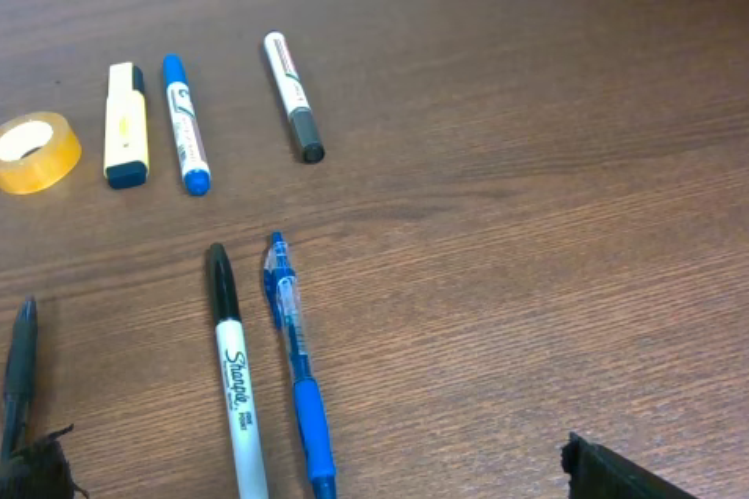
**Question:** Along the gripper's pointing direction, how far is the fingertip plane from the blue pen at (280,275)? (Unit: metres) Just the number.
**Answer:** 0.157

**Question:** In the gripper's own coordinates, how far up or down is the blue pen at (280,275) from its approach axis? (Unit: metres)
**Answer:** 0.031 down

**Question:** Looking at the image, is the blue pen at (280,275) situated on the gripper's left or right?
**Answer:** left

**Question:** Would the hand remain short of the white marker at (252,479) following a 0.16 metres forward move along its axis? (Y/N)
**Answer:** N

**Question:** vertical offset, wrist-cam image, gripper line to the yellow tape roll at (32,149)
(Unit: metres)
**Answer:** 0.016 up

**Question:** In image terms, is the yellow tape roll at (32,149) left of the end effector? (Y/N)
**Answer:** Y

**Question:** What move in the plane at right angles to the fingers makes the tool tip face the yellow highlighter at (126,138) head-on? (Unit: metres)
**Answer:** 0.122 left and 0.021 up

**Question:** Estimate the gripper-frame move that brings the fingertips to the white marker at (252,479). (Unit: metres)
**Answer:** 0.027 left, 0.079 down and 0.073 forward

